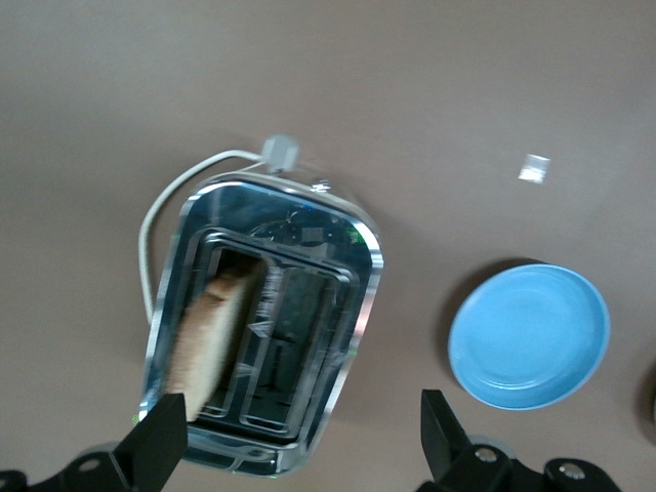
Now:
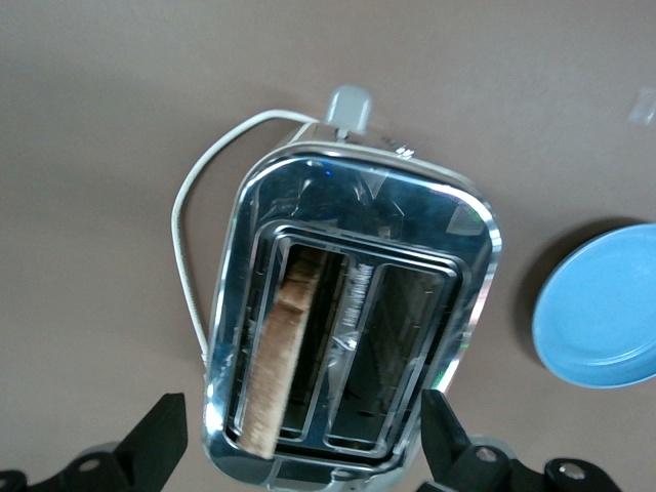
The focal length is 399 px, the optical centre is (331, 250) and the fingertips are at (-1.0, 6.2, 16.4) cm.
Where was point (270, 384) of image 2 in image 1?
[191, 351]
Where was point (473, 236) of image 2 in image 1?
[359, 252]
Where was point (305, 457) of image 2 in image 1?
[226, 433]
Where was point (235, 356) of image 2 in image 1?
[170, 334]
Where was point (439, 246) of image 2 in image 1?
[334, 257]
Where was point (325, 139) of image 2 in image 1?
[256, 172]
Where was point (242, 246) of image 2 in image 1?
[182, 246]
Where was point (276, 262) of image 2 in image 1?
[208, 261]
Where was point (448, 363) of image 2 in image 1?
[342, 354]
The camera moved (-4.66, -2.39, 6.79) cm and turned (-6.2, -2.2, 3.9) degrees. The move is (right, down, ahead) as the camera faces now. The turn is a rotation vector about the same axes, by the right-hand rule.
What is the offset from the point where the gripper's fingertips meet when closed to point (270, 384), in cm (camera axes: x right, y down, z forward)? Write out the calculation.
Same point in image 1: (191, 351)
Lens distortion: small
With the camera's turn undone = (191, 351) rotated by (6.2, 2.2, -3.9) degrees = (216, 314)
Parallax in y = 314 - 384 = -70 px
Pixels from centre = 314 - 250 = 64 px
Depth = (focal length * move down - pixels from centre * move ahead) / parallax = (399 * (-2.39) - 64 * 6.79) / (-70) = (-953.61 - 434.56) / (-70) = -1388.17 / (-70) = 19.8 cm
Right of the camera = (x - centre x) * depth / focal length = (270 - 331) * 19.8 / 399 = -3.0 cm
Down from the camera = (y - centre y) * depth / focal length = (384 - 250) * 19.8 / 399 = 6.6 cm
From the fingertips = (right, down, depth) - fingertips = (-3.0, 6.6, 19.8) - (-1.0, 6.2, 16.4) = (-2.0, 0.4, 3.4) cm
Would closing now pinch that exact spot? no
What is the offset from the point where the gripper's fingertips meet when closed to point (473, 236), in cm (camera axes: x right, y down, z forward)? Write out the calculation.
Same point in image 1: (359, 252)
Lens distortion: small
With the camera's turn undone = (359, 252) rotated by (6.2, 2.2, -3.9) degrees = (373, 206)
Parallax in x = 373 - 473 = -100 px
Pixels from centre = 373 - 331 = 42 px
Depth = (focal length * move right - pixels from centre * move ahead) / parallax = (399 * (-4.66) - 42 * 6.79) / (-100) = (-1859.34 - 285.18) / (-100) = -2144.52 / (-100) = 21.4 cm
Right of the camera = (x - centre x) * depth / focal length = (473 - 331) * 21.4 / 399 = 7.6 cm
Down from the camera = (y - centre y) * depth / focal length = (236 - 250) * 21.4 / 399 = -0.8 cm
From the fingertips = (right, down, depth) - fingertips = (7.6, -0.8, 21.4) - (-1.0, 6.2, 16.4) = (8.6, -7.0, 5.0) cm
Would closing now pinch that exact spot? no
